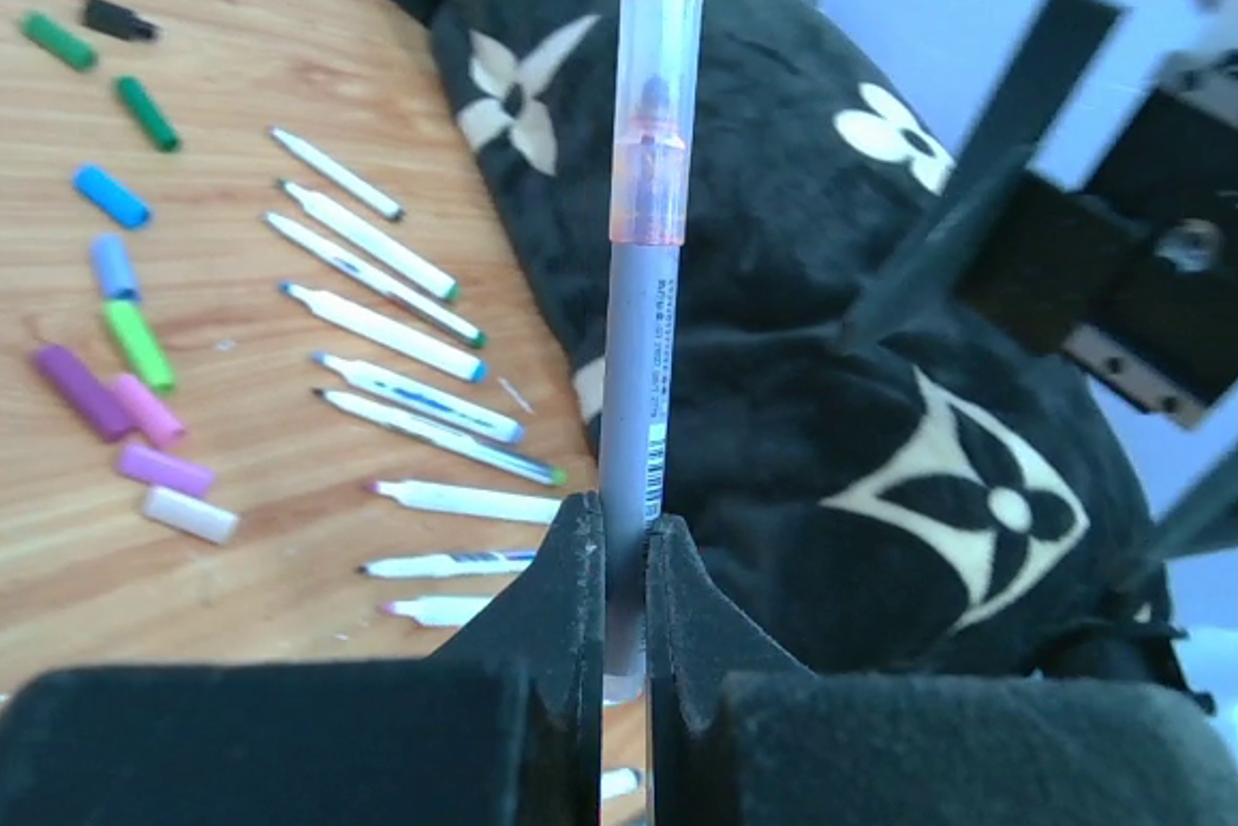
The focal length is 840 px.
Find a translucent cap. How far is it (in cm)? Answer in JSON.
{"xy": [659, 11], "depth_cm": 12.2}
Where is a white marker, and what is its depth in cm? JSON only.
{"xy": [332, 309], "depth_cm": 41.1}
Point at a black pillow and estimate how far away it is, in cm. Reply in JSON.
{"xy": [922, 501], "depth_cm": 36.7}
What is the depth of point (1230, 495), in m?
0.196
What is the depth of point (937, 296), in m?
0.272
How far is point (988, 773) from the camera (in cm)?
3.2
